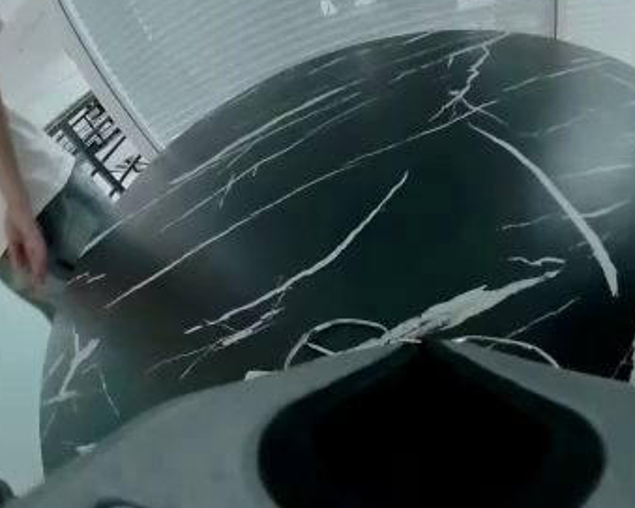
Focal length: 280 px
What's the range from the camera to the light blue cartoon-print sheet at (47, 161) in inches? light blue cartoon-print sheet not found
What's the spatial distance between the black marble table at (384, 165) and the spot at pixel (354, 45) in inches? 16.5
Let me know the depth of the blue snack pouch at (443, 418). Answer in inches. not found
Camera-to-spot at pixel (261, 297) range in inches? 8.0
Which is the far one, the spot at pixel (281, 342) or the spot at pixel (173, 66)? spot at pixel (173, 66)
